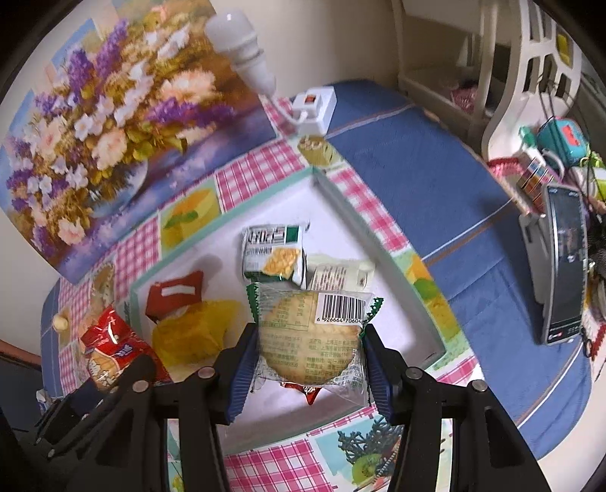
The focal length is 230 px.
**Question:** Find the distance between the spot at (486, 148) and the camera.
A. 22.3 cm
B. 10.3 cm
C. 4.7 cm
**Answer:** A. 22.3 cm

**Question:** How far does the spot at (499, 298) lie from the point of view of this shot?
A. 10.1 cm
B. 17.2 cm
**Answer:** B. 17.2 cm

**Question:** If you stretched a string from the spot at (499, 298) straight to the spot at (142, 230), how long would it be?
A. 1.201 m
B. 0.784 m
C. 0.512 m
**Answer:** C. 0.512 m

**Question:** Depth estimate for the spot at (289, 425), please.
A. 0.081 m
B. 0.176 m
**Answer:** B. 0.176 m

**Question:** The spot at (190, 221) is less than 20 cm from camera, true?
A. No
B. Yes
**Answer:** A. No

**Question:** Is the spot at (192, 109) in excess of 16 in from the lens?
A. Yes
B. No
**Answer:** B. No

